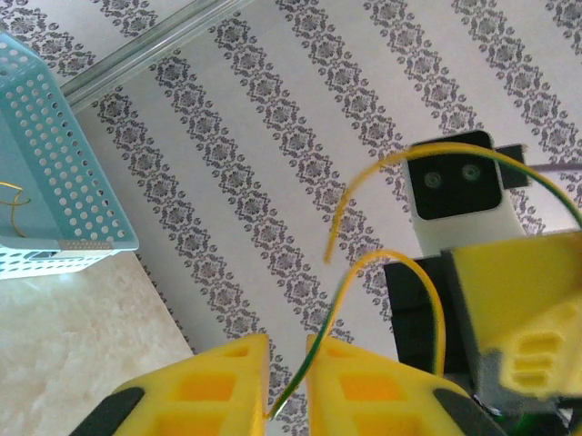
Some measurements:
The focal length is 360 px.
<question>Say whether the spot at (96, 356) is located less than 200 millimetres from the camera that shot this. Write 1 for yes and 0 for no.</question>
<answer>0</answer>
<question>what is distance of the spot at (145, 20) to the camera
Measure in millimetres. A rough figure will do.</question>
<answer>623</answer>
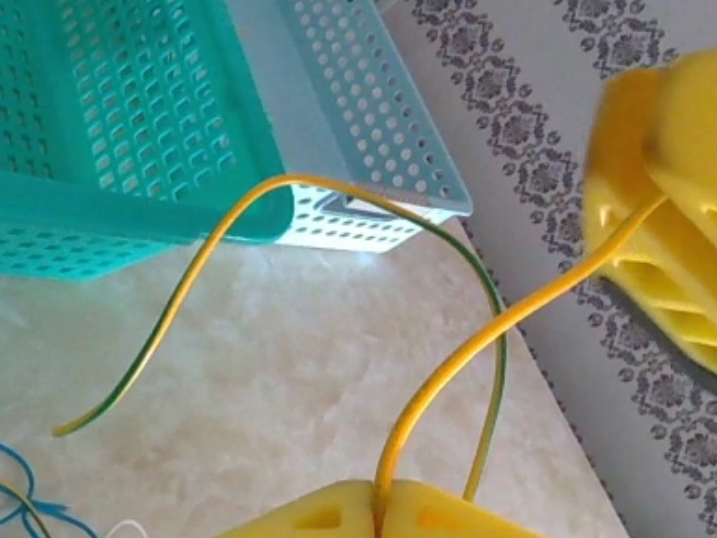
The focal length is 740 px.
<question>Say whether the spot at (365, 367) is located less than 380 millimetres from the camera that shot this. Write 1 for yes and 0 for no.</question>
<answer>0</answer>
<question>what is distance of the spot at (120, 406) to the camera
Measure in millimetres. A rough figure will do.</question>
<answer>332</answer>
